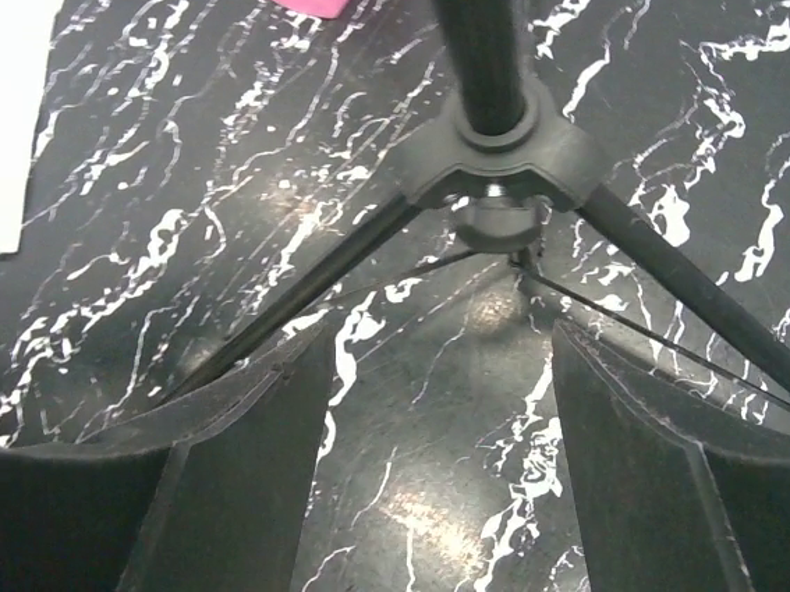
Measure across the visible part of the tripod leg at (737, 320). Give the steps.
Real size ≈ 1.2 cm
Opposite edges: (723, 337), (746, 311)
Apparent size = √((746 - 723)² + (337 - 311)²) = 35 px
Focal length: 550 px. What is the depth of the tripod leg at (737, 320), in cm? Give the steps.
Distance from the camera = focal length × real size / apparent size = 550 × 1.2 / 35 = 18.9 cm
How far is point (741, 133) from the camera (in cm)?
33.9
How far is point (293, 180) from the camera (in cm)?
39.1
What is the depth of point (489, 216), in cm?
16.5
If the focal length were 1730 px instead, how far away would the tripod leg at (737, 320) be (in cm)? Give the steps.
Distance from the camera = focal length × real size / apparent size = 1730 × 1.2 / 35 = 59.3 cm
